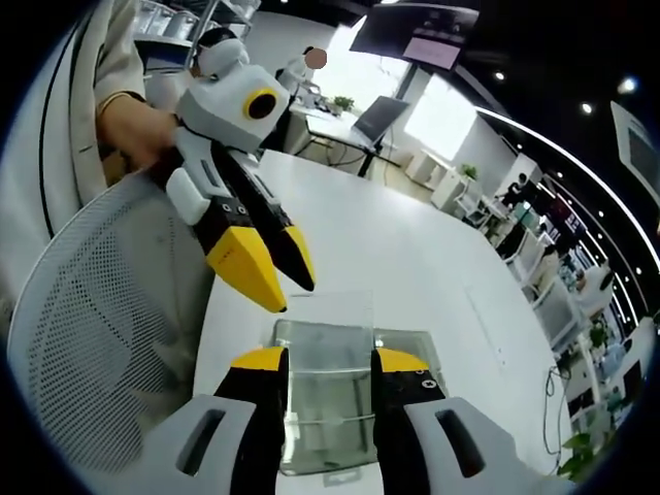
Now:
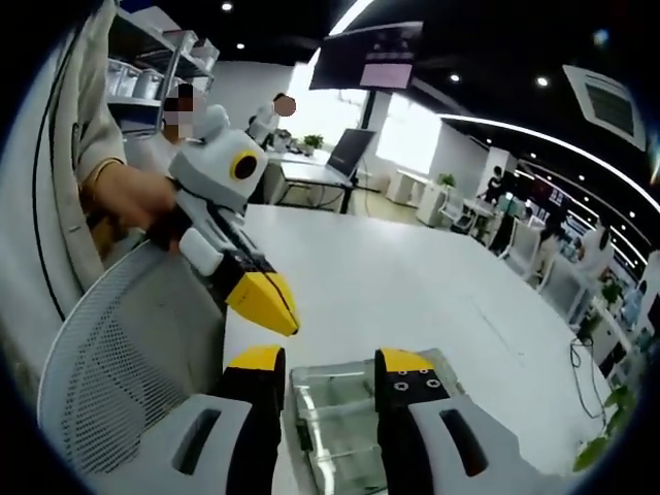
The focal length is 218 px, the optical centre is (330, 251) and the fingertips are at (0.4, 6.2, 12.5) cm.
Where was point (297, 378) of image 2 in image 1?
[281, 331]
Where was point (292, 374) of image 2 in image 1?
[277, 325]
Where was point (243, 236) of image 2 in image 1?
[258, 181]
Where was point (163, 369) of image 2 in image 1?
[149, 304]
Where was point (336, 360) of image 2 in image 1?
[323, 320]
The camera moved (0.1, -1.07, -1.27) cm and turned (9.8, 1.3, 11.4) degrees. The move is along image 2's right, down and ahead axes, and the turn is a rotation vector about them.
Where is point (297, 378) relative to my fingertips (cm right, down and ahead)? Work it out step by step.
Match in image 1: (281, 331)
Lens distortion: too large to triangulate
Depth by eye ≈ 20.7 cm
Right of the camera ≈ -3.6 cm
Down from the camera ≈ 13.8 cm
From the fingertips = (right, down, depth) - fingertips = (-3.6, 13.8, 20.7) - (0.4, 6.2, 12.5) = (-4.0, 7.6, 8.2) cm
Would closing now pinch that exact spot? no
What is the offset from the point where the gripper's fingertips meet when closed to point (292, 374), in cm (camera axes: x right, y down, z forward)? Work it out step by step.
Match in image 1: (277, 325)
Lens distortion: too large to triangulate
Depth by eye ≈ 20.5 cm
Right of the camera ≈ -4.1 cm
Down from the camera ≈ 13.2 cm
From the fingertips = (right, down, depth) - fingertips = (-4.1, 13.2, 20.5) - (0.4, 6.2, 12.5) = (-4.5, 7.0, 8.0) cm
Would closing now pinch that exact spot? no
